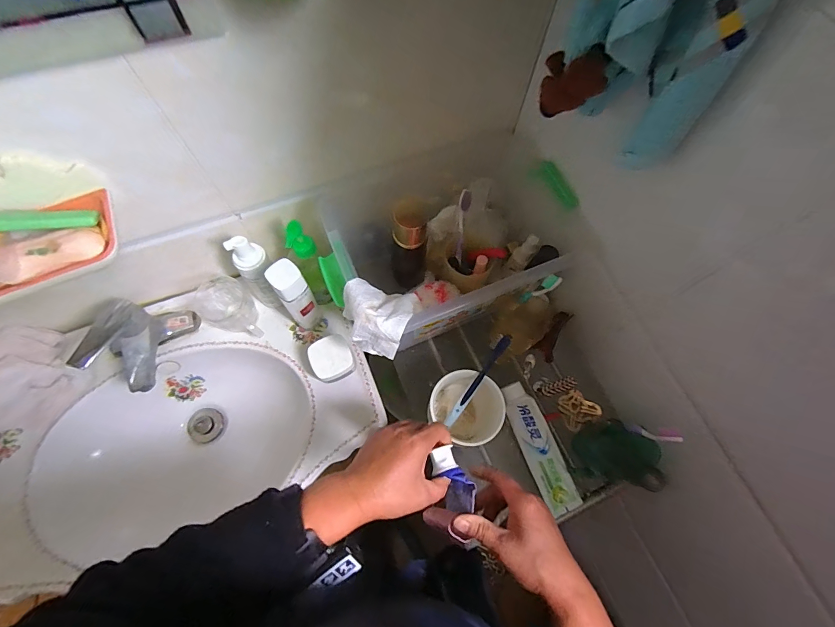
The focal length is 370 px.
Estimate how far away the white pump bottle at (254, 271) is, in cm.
56.0
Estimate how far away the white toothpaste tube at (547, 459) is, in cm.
55.5
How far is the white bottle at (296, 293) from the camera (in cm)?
54.9
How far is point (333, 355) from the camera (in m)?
0.559
